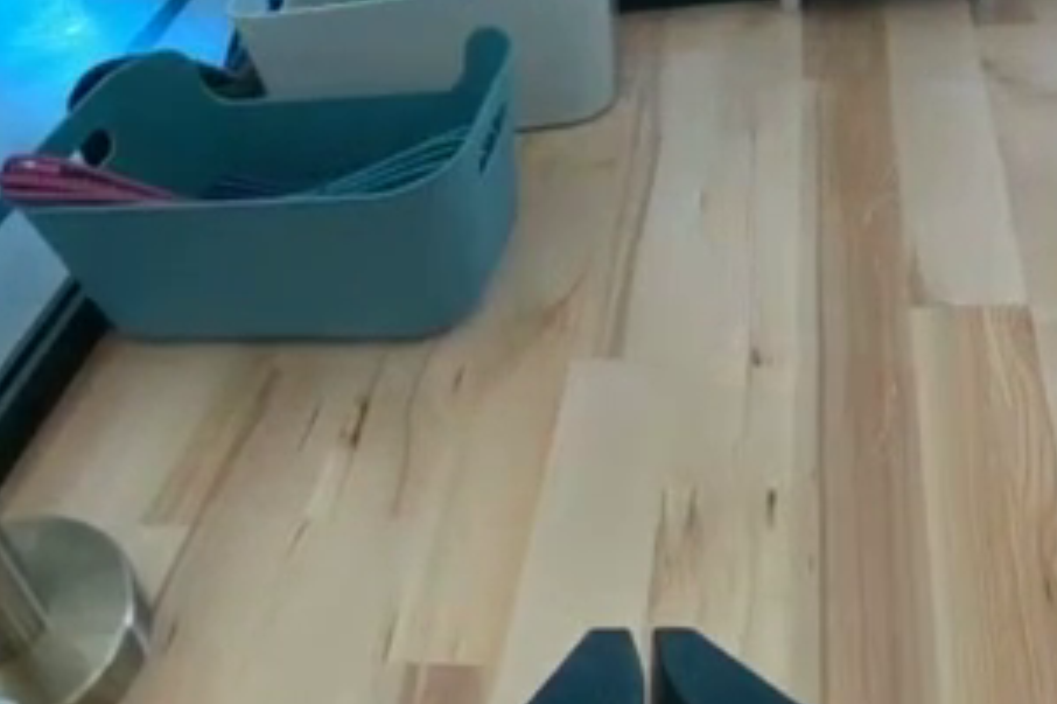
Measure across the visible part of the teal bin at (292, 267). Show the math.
Actual size ≈ 20.4 cm
Opposite edges: (22, 212), (515, 180)
Apparent size = √((515 − 22)² + (212 − 180)²) = 494 px
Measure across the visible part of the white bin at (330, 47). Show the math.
Actual size ≈ 18.7 cm
Opposite edges: (236, 29), (614, 15)
Apparent size = √((614 − 236)² + (29 − 15)²) = 378 px
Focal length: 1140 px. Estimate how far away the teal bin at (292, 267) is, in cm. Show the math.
Distance from the camera = focal length × actual size ÷ apparent size = 1140 × 20.4 ÷ 494 = 47.1 cm
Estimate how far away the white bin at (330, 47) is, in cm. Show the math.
Distance from the camera = focal length × actual size ÷ apparent size = 1140 × 18.7 ÷ 378 = 56.4 cm
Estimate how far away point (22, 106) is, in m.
2.828
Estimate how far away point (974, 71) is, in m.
0.567
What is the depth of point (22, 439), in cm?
48.6
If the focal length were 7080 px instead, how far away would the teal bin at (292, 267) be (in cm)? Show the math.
Distance from the camera = focal length × actual size ÷ apparent size = 7080 × 20.4 ÷ 494 = 292.4 cm
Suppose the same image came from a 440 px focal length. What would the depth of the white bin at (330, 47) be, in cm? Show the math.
Distance from the camera = focal length × actual size ÷ apparent size = 440 × 18.7 ÷ 378 = 21.8 cm
